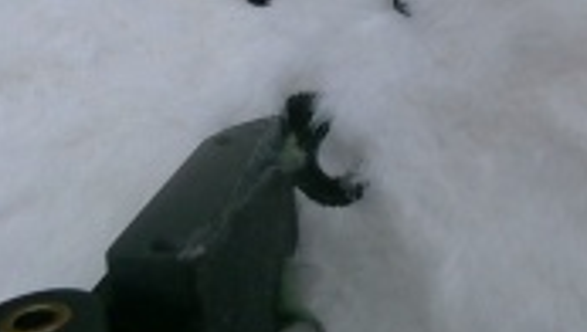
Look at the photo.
Looking at the spot at pixel <49, 188> and the spot at pixel <531, 171>, the one further back is the spot at pixel <49, 188>.
The z-distance from the camera to the spot at pixel <585, 79> is 0.080 meters.
distance from the spot at pixel <527, 154> to the spot at pixel <439, 137> is roughly 0.010 meters
